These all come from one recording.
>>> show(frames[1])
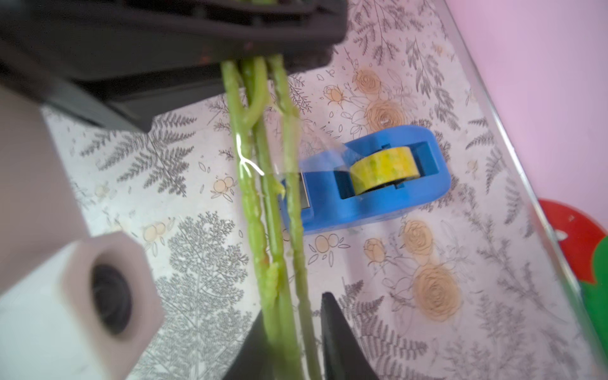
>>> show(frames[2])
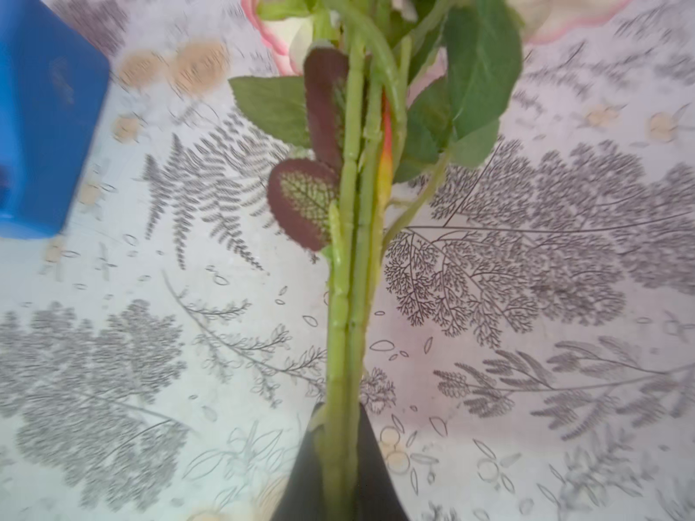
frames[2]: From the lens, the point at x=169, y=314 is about 152 mm away.
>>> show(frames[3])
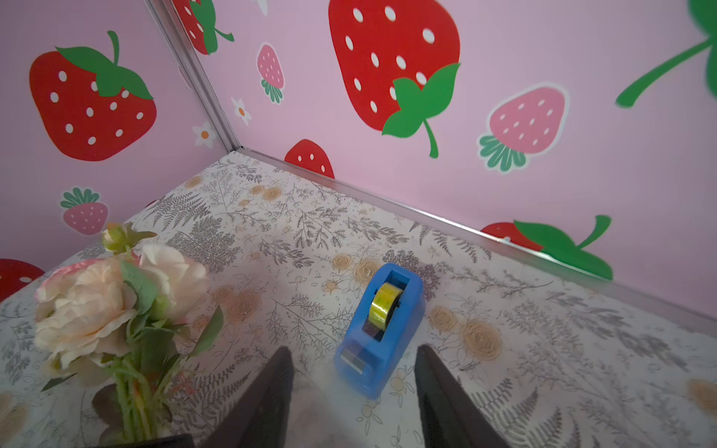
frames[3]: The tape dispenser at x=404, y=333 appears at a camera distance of 250 mm.
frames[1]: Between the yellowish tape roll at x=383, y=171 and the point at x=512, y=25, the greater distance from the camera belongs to the point at x=512, y=25.
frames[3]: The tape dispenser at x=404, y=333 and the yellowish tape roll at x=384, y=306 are 35 mm apart.
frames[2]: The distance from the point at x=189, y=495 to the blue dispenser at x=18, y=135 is 185 mm.
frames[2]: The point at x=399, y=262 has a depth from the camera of 148 mm.
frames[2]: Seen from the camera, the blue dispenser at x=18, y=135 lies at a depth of 142 mm.
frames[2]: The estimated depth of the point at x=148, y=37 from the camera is 189 mm.
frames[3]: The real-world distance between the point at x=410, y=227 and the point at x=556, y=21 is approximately 254 mm.
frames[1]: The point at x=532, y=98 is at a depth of 213 mm.
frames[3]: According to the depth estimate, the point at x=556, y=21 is 207 mm from the camera.
